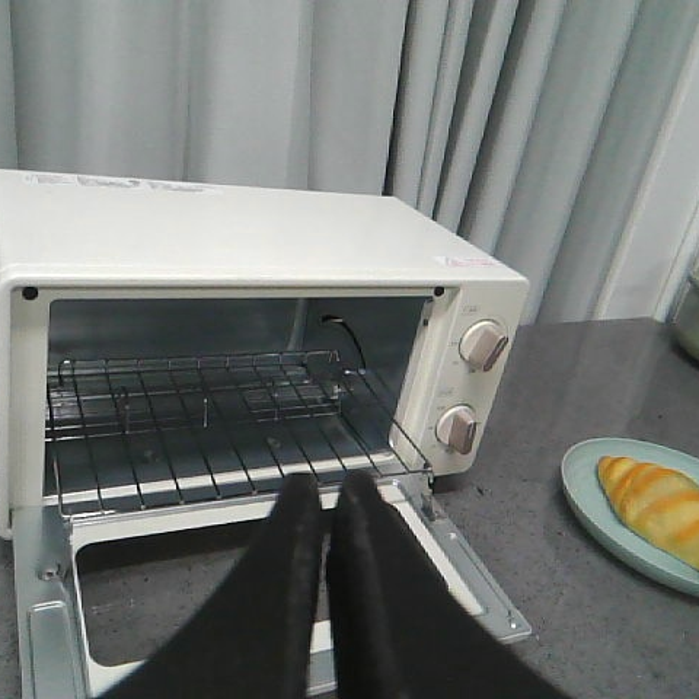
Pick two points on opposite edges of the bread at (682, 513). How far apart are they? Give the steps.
True size ≈ 5.9 cm
Edges: (662, 548), (698, 486)
Size in the image = sqrt((698 - 662)^2 + (548 - 486)^2) = 72 px
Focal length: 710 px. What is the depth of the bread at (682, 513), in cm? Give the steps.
Depth = focal length * true size / size in the image = 710 * 5.9 / 72 = 58.2 cm
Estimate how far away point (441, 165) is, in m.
0.852
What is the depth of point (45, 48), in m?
0.602
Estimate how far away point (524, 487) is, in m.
0.618
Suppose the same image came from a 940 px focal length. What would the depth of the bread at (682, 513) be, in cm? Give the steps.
Depth = focal length * true size / size in the image = 940 * 5.9 / 72 = 77.0 cm
